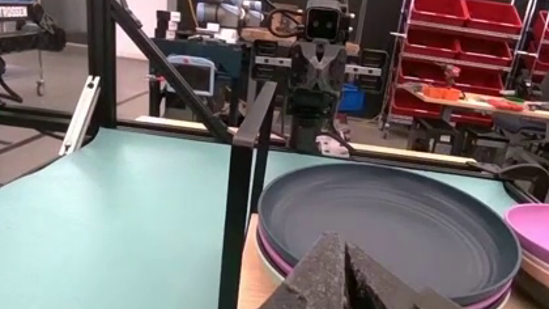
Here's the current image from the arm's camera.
Roughly how much farther back than the spot at pixel 288,300 is the spot at pixel 81,160, in inches? Return JSON. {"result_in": 22.0}
Roughly how much farther back than the spot at pixel 454,180 is the spot at pixel 446,89, in inches? Return JSON. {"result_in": 93.7}
Roughly how much farther back than the spot at pixel 254,283 is the spot at pixel 170,33, in inches? Return JSON. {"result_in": 97.3}
